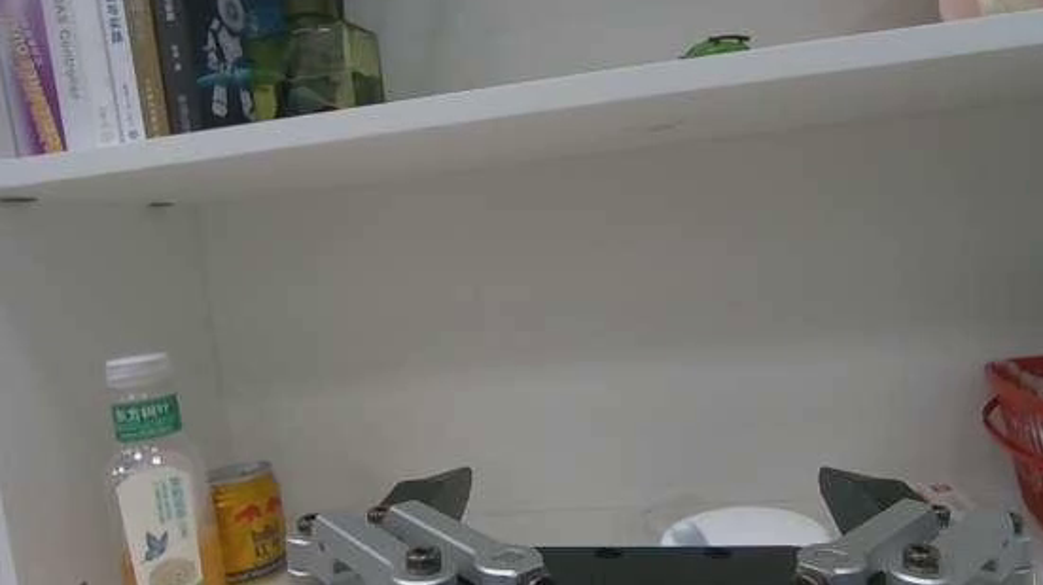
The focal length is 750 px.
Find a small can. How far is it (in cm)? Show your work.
Pixel: (247, 491)
Opposite edges: (240, 463), (260, 575)
Size in pixels = √((260 − 240)² + (575 − 463)²) = 114 px
Real size ≈ 9.3 cm
Depth = focal length × real size / size in pixels = 750 × 9.3 / 114 = 61.2 cm
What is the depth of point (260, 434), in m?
0.749
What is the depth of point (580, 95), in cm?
42.0
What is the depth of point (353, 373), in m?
0.724
